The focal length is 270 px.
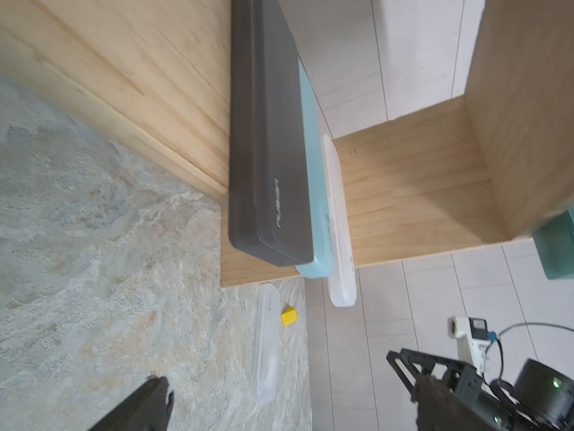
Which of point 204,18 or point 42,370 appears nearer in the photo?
point 204,18

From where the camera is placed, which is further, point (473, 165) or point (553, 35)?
point (473, 165)

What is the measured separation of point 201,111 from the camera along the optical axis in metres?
0.153

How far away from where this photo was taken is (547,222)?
231 millimetres

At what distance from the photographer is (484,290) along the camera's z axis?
0.660m

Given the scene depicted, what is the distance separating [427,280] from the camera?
0.722 m

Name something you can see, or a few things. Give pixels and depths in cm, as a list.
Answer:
- black case [270, 152]: 15.7 cm

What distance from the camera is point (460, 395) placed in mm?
329

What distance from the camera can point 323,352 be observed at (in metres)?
0.776

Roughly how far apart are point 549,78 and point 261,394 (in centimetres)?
53.1

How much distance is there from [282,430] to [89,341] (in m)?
0.445

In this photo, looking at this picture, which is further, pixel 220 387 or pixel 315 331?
pixel 315 331

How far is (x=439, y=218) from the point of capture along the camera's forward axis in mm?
331

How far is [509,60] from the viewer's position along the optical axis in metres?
0.225

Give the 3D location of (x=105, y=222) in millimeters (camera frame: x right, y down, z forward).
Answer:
(-199, 8, 297)

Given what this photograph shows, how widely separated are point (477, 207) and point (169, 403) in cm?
42.9

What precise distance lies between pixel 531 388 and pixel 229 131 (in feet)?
1.589

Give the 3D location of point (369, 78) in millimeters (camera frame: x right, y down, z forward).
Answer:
(161, -245, 531)
